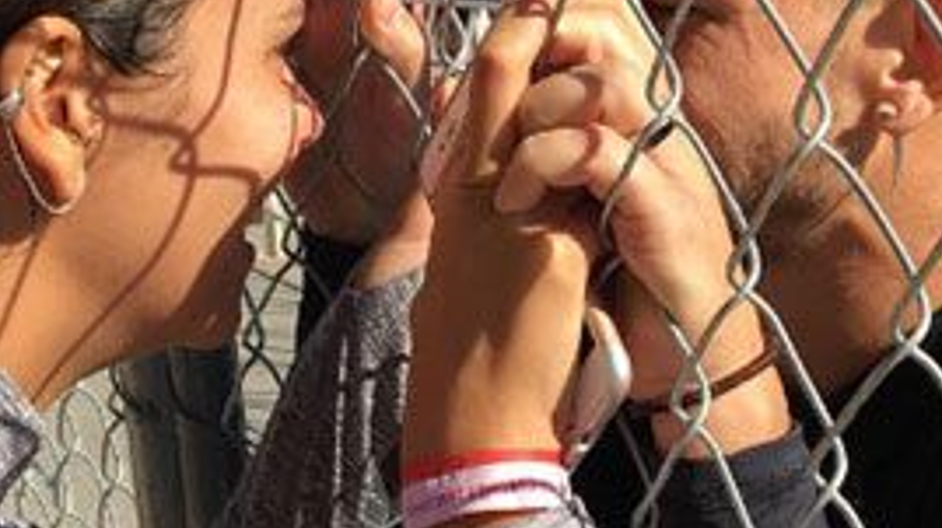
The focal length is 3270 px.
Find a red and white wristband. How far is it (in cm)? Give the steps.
Location: (481, 487)
Endpoints: (400, 498), (569, 473)
Apparent size = sqrt((569 - 400)^2 + (498 - 473)^2) = 171 px
Actual size: about 6.2 cm
Distance = focal length * actual size / apparent size = 3270 * 6.2 / 171 = 118.6 cm
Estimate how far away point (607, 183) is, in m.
1.187
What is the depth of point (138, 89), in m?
1.316
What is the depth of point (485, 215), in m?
1.207
